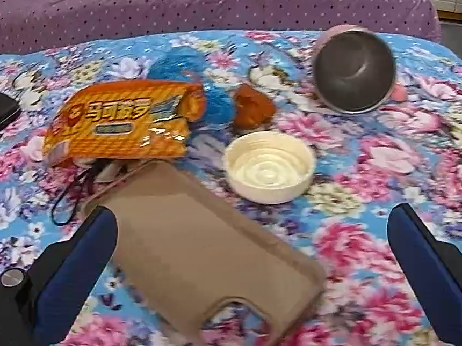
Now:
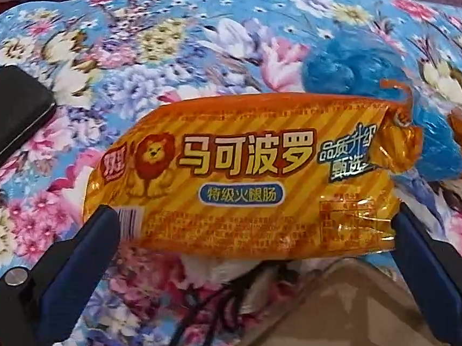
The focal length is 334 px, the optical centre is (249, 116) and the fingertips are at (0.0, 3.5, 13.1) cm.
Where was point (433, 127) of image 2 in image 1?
[214, 96]
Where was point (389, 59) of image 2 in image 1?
[192, 60]
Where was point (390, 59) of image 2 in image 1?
[193, 60]
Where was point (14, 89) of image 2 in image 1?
out of view
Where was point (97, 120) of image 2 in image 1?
[44, 115]
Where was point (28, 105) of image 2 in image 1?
[3, 109]
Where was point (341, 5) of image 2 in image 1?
[203, 41]
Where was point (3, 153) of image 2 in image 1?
out of view
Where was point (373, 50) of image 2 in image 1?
[183, 56]
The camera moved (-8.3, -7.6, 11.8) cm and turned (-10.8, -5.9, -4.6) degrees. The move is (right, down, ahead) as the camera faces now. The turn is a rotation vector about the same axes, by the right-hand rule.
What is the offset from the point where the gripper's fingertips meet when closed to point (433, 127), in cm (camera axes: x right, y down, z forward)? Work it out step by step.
Match in image 1: (214, 96)
Lens distortion: too large to triangulate
Depth by eye ≈ 13.7 cm
Right of the camera ≈ 8.5 cm
Down from the camera ≈ 0.5 cm
Offset = (right, down, depth) − fingertips = (8.5, 0.5, 13.7) − (0.0, 3.5, 13.1) = (8.5, -3.0, 0.6) cm
Between the fingers? no
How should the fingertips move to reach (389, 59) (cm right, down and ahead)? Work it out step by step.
Match in image 1: (192, 60)
Lens distortion: too large to triangulate
Depth by eye ≈ 14.3 cm
Right of the camera ≈ 6.4 cm
Down from the camera ≈ -2.6 cm
Offset = (right, down, depth) − fingertips = (6.4, -2.6, 14.3) − (0.0, 3.5, 13.1) = (6.4, -6.1, 1.2) cm
Between the fingers? no
